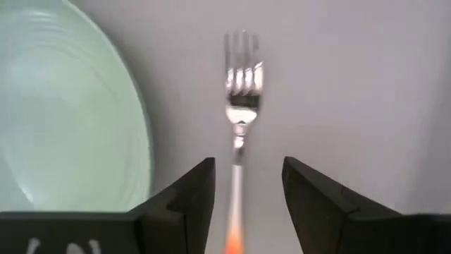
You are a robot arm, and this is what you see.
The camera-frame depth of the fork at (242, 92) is 17 centimetres.
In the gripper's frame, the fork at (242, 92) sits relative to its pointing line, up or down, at 2 centimetres up.
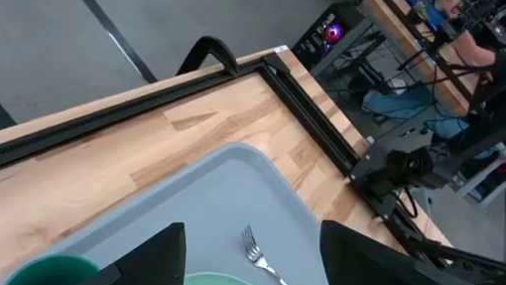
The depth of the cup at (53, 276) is 26 centimetres.
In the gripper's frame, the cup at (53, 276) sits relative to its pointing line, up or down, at 11 centimetres down.
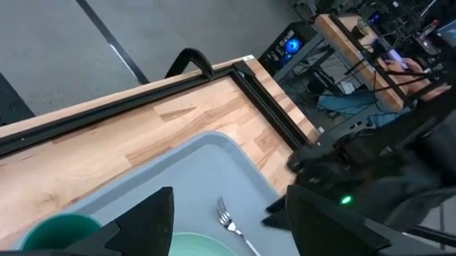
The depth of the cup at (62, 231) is 28 centimetres.
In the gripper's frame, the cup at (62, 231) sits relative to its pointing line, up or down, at 12 centimetres down.
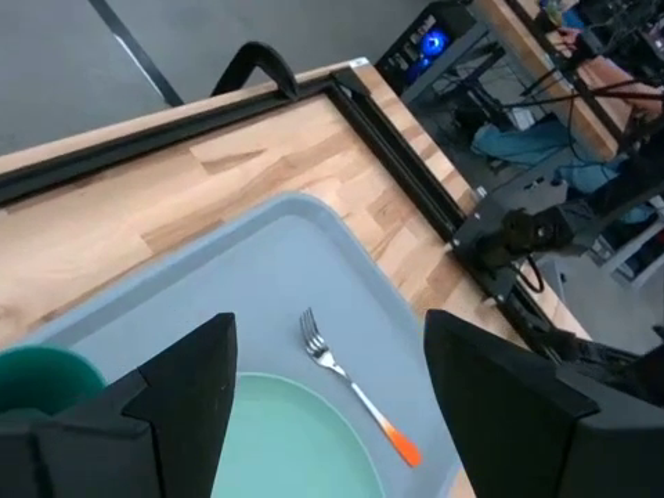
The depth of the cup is 26 centimetres.
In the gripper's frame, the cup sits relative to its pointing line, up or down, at 10 centimetres down.
